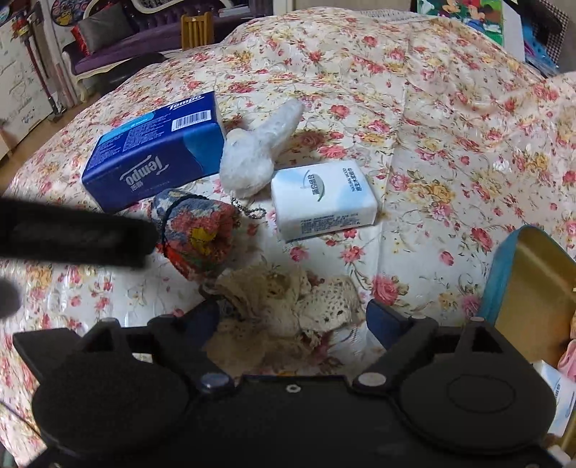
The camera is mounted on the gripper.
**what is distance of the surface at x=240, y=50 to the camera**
42.3 centimetres

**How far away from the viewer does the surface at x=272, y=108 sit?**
32.4 centimetres

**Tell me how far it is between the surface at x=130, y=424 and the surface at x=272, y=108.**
35.5 centimetres

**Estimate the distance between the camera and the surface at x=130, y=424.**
3.5 centimetres

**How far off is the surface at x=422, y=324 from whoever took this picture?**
8.3 centimetres

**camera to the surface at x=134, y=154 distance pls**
20.7 centimetres

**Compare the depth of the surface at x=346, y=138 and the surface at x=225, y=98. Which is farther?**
the surface at x=225, y=98

